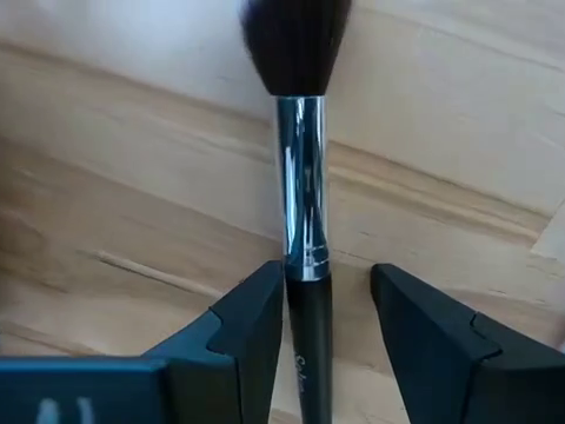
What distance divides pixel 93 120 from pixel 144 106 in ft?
0.047

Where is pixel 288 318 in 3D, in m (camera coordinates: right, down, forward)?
(0.002, 0.031, 0.112)

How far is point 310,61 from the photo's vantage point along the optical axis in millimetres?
76

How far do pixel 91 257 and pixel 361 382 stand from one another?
0.297ft

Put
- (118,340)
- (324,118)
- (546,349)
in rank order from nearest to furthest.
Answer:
(546,349)
(324,118)
(118,340)

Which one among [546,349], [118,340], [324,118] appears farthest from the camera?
[118,340]

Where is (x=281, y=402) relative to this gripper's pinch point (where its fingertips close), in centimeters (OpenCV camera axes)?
(-1.6, 4.4, 2.0)

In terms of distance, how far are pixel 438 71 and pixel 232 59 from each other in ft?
0.141

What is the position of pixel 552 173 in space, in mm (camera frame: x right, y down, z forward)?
(59, -8, 80)

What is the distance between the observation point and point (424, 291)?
0.084 meters

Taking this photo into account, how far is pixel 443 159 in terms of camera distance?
83 millimetres

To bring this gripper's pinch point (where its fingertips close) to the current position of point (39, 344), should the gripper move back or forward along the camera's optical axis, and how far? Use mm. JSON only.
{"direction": "forward", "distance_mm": 29}

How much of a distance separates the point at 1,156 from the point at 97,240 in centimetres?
3.2

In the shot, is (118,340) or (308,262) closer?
(308,262)

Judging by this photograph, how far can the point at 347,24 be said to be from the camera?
0.076 meters

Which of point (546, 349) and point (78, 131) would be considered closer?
point (546, 349)

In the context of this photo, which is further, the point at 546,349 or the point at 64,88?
the point at 64,88

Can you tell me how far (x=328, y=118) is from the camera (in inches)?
3.31

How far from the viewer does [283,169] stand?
87 mm

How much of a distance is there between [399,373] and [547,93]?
0.225 feet

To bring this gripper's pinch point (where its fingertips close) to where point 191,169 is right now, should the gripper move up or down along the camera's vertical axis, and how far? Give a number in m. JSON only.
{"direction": "up", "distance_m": 0.031}

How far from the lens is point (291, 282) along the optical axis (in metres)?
0.097

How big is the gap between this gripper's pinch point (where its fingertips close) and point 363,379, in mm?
34

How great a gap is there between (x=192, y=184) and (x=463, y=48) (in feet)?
0.223

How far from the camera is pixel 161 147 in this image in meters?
0.095

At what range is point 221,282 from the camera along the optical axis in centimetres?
11.0

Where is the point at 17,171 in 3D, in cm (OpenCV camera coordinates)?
(-7.2, -1.1, 10.6)
